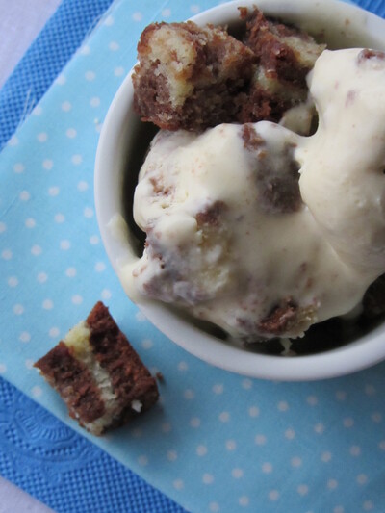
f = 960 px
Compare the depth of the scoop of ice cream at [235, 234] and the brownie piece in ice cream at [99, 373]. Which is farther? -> brownie piece in ice cream
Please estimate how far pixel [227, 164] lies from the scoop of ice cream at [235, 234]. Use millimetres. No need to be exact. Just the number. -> 15
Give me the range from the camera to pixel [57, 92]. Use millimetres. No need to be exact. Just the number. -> 281
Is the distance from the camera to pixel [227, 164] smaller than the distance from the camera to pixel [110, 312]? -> Yes
